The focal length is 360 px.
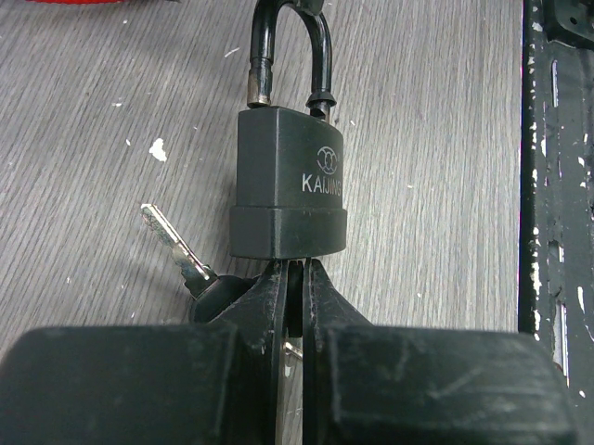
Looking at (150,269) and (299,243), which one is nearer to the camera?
(299,243)

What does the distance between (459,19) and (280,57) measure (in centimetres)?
13.1

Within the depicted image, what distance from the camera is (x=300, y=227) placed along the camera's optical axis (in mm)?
115

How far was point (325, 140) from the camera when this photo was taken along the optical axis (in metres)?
0.13

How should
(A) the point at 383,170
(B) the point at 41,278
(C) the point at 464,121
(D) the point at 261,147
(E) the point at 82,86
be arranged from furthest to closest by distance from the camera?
(C) the point at 464,121
(A) the point at 383,170
(E) the point at 82,86
(B) the point at 41,278
(D) the point at 261,147

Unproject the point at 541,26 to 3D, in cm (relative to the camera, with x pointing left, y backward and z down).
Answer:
(-17.2, -25.4, -13.9)

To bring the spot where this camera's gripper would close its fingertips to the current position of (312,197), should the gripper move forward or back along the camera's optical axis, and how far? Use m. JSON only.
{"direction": "back", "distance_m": 0.029}

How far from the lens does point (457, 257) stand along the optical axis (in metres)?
0.18

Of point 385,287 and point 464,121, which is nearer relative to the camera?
point 385,287

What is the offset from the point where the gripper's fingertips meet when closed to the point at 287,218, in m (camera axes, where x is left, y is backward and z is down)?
(0.001, 0.039, -0.019)

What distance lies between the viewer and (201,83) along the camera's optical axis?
172mm

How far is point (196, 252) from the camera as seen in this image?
0.15 m

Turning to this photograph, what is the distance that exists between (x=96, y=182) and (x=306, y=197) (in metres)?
0.09

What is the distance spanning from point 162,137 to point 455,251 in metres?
0.15

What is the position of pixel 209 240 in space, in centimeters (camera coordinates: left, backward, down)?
(3.7, -15.4, 0.7)

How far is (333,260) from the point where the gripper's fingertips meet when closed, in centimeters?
2.5

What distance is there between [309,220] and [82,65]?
12.7cm

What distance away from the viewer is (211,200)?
159 mm

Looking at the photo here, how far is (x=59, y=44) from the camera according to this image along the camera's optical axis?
0.522ft

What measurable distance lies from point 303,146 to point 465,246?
0.380 ft

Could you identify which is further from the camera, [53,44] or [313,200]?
[53,44]

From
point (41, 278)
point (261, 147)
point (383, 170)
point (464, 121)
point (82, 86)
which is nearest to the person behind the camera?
point (261, 147)

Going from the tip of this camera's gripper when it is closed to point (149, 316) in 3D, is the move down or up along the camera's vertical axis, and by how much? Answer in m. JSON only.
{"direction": "down", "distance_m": 0.019}

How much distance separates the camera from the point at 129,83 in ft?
0.53

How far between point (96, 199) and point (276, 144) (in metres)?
0.09

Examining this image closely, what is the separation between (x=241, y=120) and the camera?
0.376ft

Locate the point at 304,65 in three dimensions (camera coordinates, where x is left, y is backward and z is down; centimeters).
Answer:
(-0.4, -19.1, -8.4)
